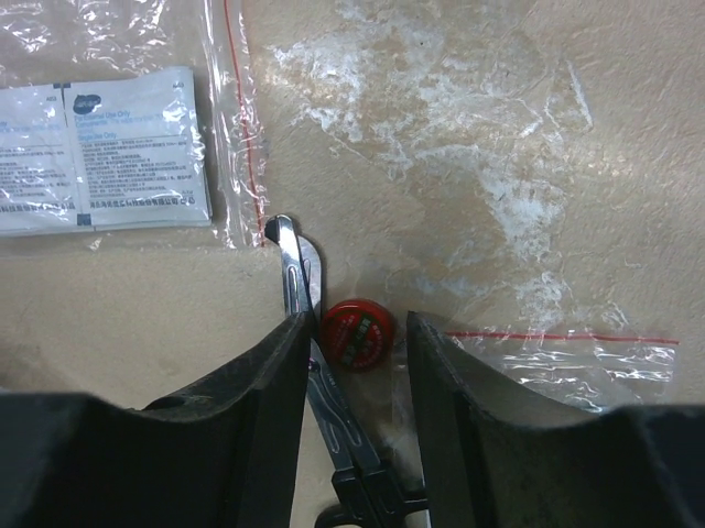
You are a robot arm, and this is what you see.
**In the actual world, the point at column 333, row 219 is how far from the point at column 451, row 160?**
Roughly 0.043 m

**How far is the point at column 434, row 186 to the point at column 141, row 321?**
Roughly 0.125 m

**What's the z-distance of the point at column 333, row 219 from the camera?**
Roughly 0.148 m

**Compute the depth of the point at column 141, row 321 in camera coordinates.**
Roughly 0.171 m

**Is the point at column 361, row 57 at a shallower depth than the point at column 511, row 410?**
No

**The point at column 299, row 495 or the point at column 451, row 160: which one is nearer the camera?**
The point at column 451, row 160

